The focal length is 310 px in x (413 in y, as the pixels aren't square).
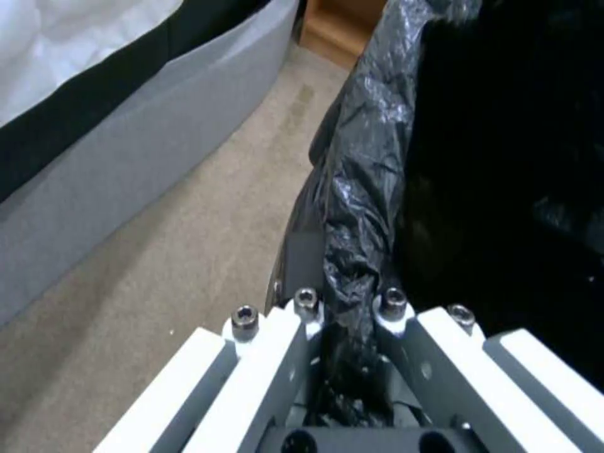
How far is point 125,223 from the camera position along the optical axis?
555 millimetres

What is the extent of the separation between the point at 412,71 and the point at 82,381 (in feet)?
1.640

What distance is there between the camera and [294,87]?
984 mm

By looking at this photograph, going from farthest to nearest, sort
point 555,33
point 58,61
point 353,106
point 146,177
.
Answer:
point 146,177 > point 58,61 > point 555,33 > point 353,106

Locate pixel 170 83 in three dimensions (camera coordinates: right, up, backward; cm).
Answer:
(-22.7, 18.3, -52.2)

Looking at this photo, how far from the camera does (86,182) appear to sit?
43.6 centimetres

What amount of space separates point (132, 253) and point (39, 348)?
0.161m

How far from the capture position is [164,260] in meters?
0.546

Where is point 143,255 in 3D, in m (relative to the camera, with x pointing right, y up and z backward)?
(-0.283, -0.039, -0.538)

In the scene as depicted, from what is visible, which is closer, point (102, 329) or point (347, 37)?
point (102, 329)

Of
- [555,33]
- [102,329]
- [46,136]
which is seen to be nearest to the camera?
[555,33]

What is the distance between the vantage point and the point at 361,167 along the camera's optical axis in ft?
0.362

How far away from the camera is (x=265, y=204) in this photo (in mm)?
688

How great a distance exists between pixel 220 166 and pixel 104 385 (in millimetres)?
403

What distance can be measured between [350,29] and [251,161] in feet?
2.369

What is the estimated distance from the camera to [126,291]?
1.630 feet

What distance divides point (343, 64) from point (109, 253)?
933mm

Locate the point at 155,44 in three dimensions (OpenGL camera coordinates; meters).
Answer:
(-0.228, 0.210, -0.470)

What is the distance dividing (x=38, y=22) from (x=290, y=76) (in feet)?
2.726

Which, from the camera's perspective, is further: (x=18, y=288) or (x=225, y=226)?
(x=225, y=226)

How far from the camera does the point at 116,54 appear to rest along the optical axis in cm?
39.6

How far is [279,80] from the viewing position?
97.6 centimetres

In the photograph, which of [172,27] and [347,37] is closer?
[172,27]
